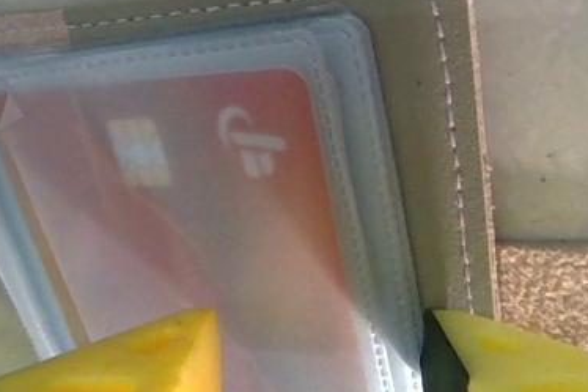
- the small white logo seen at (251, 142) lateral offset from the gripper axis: 10 millimeters to the left
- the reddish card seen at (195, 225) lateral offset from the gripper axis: 19 millimeters to the left
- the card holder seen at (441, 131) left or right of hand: Right
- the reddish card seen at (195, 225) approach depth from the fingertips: 8 millimeters
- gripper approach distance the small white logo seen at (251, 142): 6 millimeters
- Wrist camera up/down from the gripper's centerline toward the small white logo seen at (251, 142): Up
